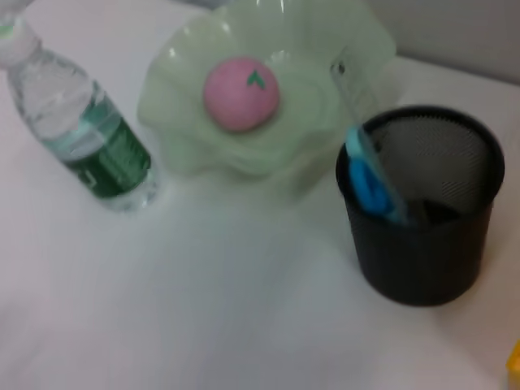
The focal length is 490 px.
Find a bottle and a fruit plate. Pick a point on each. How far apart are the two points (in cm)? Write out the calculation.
Bottle: pixel (67, 111), depth: about 34.1 cm
Fruit plate: pixel (296, 36), depth: about 47.5 cm
Offset across the image: about 19.1 cm
Depth offset = 47.5 - 34.1 = 13.4 cm
Total distance = sqrt(offset across the image^2 + depth offset^2) = sqrt(19.1^2 + 13.4^2) = 23.3 cm
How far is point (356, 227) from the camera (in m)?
0.286
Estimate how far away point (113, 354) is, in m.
0.355
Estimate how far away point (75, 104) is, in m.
0.342
